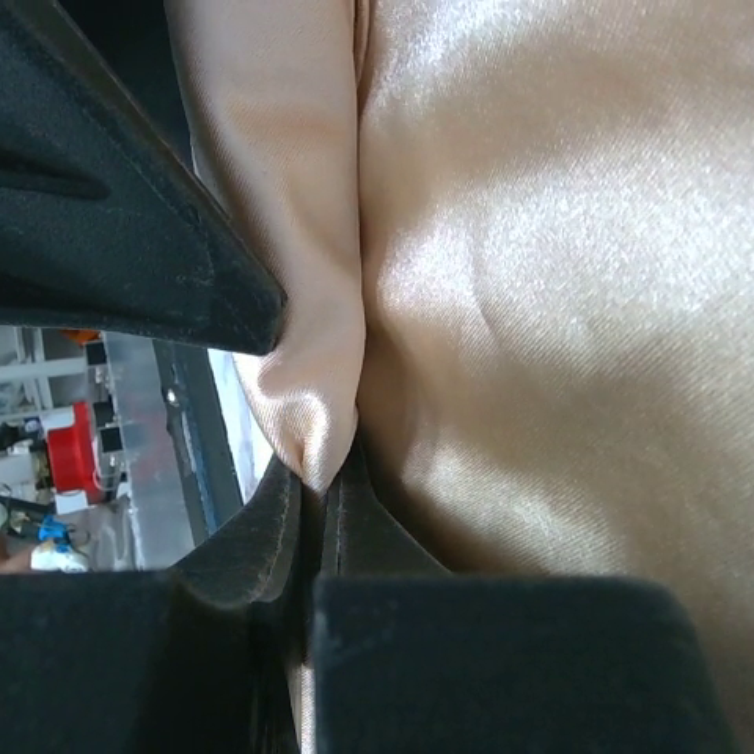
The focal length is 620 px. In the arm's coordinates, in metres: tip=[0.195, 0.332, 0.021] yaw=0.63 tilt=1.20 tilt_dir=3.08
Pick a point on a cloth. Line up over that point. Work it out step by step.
Cloth: at (545, 223)
Spot straight below the gripper: (355, 456)
Gap right in the picture ≈ 0.061 m
Gap up in the picture ≈ 0.055 m
Picture right, in the arm's axes = (cos(yaw), sin(yaw)) = (cos(0.63), sin(0.63)) = (0.808, 0.589)
Picture up, in the arm's axes = (-sin(yaw), cos(yaw)) = (-0.589, 0.808)
Move = gap right · picture right + gap up · picture up = 0.061 · (0.808, 0.589) + 0.055 · (-0.589, 0.808) = (0.017, 0.080) m
Goal = tip + move = (0.195, 0.332) + (0.017, 0.080) = (0.212, 0.412) m
Distance to move = √(0.017² + 0.080²) = 0.082 m
Lined up before moving (within 0.02 m)? 0.082 ≥ 0.02, so no
